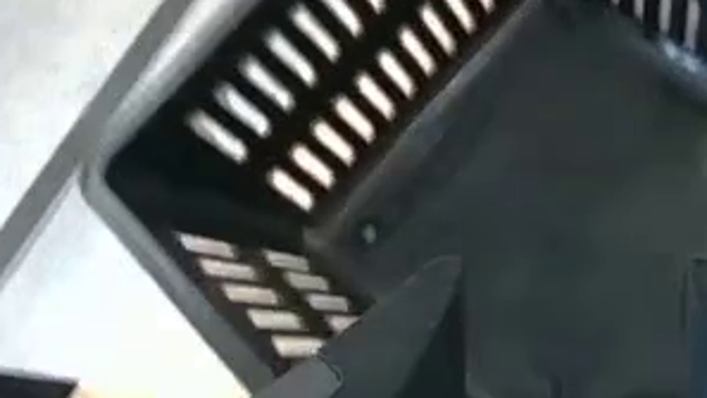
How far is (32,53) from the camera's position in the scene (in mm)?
1853

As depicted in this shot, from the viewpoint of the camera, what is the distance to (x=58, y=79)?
70.47 inches

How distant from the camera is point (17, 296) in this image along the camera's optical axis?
162.9 centimetres

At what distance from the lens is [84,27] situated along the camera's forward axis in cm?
181.3

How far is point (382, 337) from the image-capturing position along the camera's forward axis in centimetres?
8.0

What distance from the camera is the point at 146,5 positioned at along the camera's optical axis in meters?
1.759

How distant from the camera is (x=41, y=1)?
1904 mm

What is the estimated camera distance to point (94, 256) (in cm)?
158.1

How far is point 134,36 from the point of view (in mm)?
1742

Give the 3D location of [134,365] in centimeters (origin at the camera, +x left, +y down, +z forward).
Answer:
(4.9, 3.8, 19.3)
